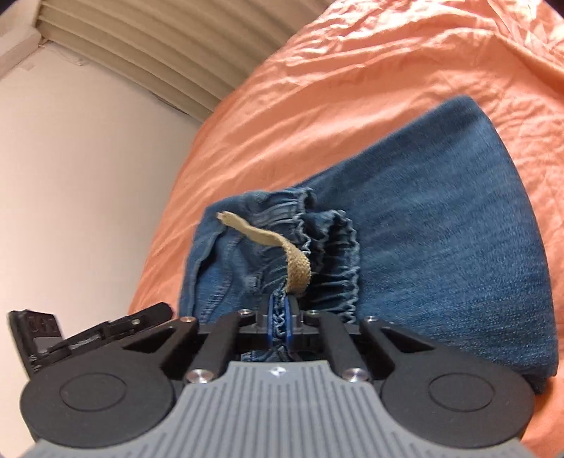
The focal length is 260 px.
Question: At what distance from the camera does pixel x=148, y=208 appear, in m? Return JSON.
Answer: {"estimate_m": 1.342}

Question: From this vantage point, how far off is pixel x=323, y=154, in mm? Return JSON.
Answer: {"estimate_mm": 308}

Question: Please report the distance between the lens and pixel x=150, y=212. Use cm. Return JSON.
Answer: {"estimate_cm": 134.2}

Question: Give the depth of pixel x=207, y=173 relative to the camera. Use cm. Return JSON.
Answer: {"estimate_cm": 65.3}

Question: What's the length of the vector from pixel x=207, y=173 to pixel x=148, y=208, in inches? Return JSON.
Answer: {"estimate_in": 34.5}

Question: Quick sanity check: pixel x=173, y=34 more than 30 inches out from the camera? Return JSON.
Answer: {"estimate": true}

